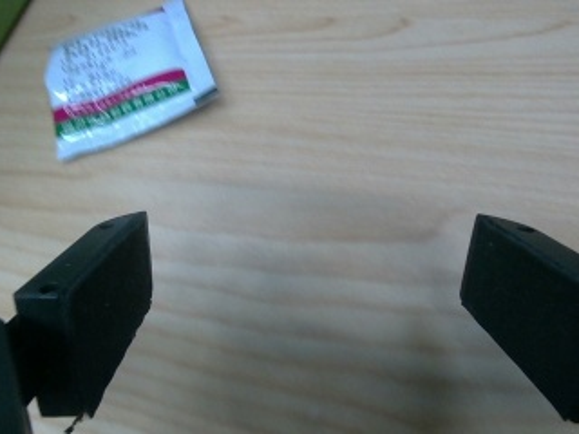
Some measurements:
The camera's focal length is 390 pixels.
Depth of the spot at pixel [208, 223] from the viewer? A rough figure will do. ~14 cm
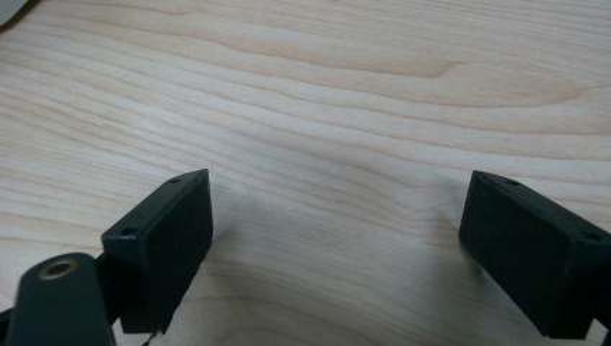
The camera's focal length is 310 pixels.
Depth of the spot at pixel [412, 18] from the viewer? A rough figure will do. ~15 cm
